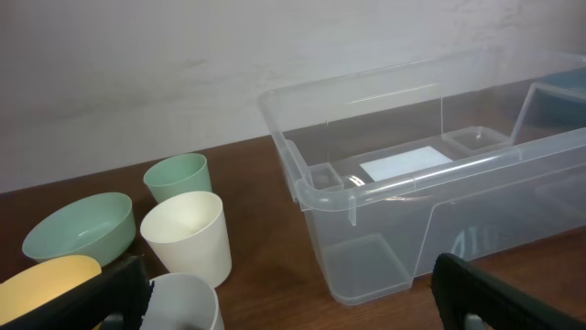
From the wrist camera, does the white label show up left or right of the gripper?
right

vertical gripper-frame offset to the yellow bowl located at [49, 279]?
16.6 cm down

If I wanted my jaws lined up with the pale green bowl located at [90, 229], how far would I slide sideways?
28.7 cm left

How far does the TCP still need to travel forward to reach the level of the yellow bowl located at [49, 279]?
roughly 14.9 cm

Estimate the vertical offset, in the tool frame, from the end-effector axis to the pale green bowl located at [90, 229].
19.2 cm down

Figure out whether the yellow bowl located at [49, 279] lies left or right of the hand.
left

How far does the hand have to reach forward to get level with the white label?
roughly 34.3 cm

